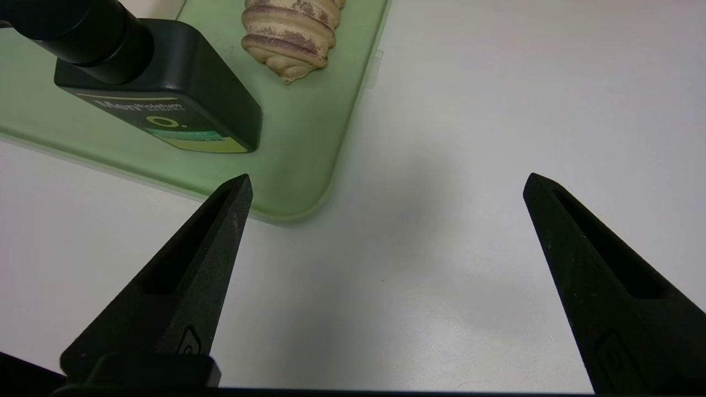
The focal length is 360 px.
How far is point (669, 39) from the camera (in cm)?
24.6
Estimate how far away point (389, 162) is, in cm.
24.7
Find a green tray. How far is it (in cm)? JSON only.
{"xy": [50, 120], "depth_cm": 27.0}
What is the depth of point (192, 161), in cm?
25.6
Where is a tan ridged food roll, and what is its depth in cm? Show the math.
Pixel: (290, 25)
Opposite edges: (241, 42), (335, 42)
Size in the image = 335 - 241 = 94 px
Physical size ~ 6.2 cm
Distance from the camera = focal length * physical size / size in the image = 360 * 6.2 / 94 = 23.7 cm
